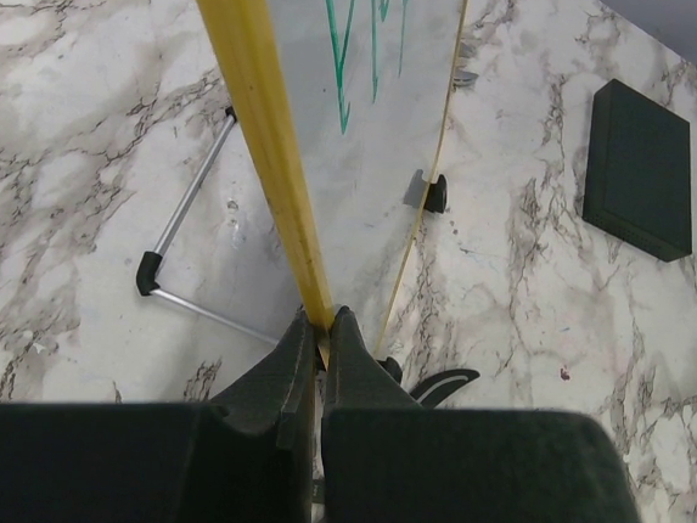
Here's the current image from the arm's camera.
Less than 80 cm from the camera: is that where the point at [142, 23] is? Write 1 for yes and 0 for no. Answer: 1
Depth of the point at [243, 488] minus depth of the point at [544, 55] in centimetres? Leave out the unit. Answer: -43.1
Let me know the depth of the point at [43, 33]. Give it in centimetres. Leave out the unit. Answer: 31.7
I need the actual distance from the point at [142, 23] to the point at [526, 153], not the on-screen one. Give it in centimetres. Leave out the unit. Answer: 33.0
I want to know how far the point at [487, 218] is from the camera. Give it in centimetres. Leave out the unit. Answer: 38.9
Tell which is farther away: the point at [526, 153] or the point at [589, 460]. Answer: point at [526, 153]
